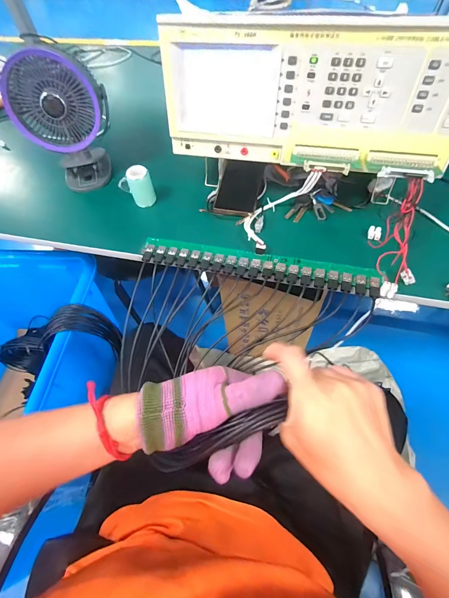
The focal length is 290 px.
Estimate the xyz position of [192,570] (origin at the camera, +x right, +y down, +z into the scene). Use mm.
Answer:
(-28, 236, 252)

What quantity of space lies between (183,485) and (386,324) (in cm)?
125.5

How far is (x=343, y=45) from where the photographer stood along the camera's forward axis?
14.05 inches

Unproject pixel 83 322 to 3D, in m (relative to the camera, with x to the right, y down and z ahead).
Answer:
(-0.329, 0.054, 0.678)

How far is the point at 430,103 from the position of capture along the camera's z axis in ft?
1.228

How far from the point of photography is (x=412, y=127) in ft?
1.293

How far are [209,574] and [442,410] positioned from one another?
1353 millimetres

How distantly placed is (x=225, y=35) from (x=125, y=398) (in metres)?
0.449

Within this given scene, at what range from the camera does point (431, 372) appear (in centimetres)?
127.0

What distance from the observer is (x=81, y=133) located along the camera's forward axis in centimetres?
55.0

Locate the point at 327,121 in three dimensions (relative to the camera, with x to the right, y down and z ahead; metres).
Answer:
(0.146, -0.253, 0.413)

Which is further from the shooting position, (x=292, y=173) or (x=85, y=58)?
(x=85, y=58)

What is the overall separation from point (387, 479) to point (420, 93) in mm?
445

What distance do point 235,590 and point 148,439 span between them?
14.4cm

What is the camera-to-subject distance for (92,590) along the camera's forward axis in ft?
0.724

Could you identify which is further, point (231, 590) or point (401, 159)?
point (401, 159)

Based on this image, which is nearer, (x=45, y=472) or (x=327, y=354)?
(x=45, y=472)

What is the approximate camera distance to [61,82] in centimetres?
48.8

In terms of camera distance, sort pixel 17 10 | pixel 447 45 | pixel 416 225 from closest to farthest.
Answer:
pixel 447 45, pixel 416 225, pixel 17 10

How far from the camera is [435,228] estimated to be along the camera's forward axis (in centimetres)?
49.7

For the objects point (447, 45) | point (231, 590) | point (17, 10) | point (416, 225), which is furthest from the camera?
point (17, 10)

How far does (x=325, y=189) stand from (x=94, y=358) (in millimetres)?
615

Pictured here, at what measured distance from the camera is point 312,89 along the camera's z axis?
393 mm
